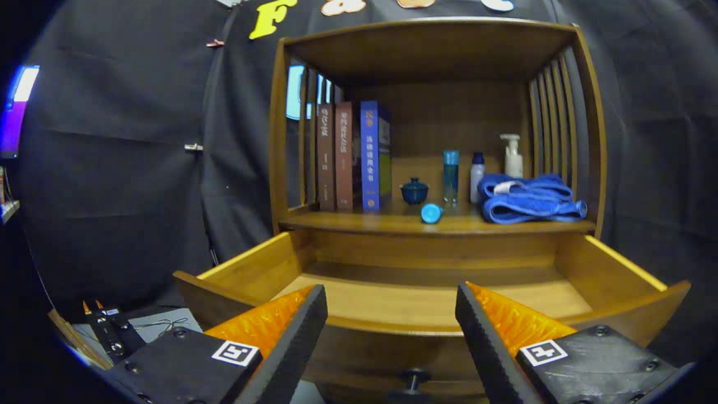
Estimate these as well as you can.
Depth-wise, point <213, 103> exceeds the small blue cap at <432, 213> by 29.6 inches.
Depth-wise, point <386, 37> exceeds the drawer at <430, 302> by 2.3 inches.
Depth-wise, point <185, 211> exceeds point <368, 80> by 19.9 inches.
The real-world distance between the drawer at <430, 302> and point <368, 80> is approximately 24.4 inches.
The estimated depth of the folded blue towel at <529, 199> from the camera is 14.4 inches.
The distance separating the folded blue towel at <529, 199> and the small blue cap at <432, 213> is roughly 6.4 inches.
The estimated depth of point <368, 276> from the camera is 18.4 inches.
